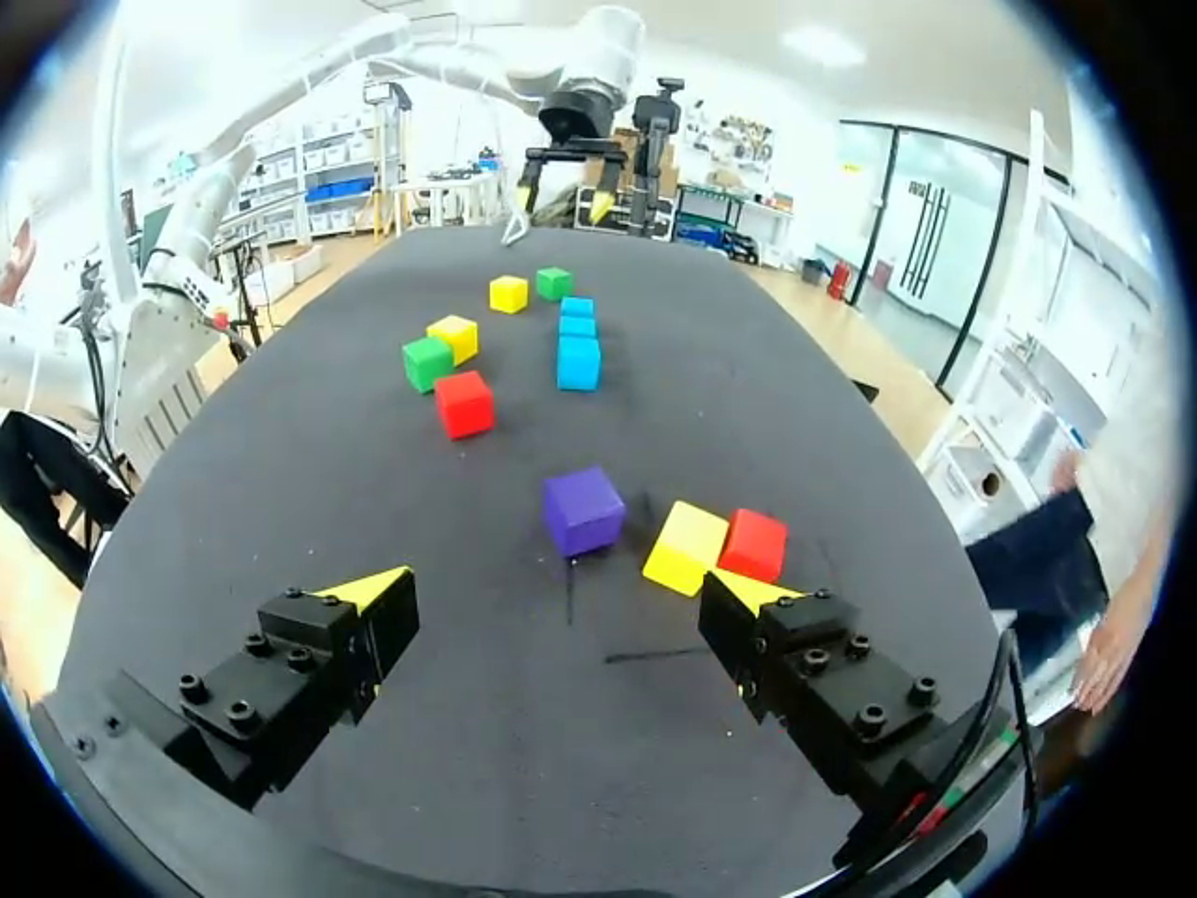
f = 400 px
From this photo, how wide is the red cube seen at (462,393)?
1.4 inches.
What is the direct line distance between the yellow cube seen at (687,547) and the purple cube seen at (584,506)?
2.0 inches.
